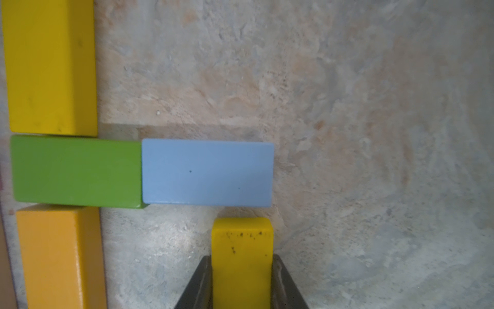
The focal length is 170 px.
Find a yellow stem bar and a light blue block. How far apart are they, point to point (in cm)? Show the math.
Yellow stem bar: at (51, 67), depth ≈ 7.8 cm
Light blue block: at (207, 172), depth ≈ 8.1 cm
Gap in the image plane ≈ 8.4 cm
Depth gap = 8.1 - 7.8 = 0.3 cm
Distance = √(gap in the image plane² + depth gap²) = √(8.4² + 0.3²) = 8.4 cm
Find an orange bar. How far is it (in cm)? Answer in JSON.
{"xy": [58, 257], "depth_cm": 8.6}
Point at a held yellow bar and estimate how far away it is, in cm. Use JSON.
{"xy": [242, 241], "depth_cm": 8.2}
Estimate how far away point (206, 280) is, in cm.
7.7
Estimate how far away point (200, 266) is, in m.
0.085
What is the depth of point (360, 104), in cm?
9.2
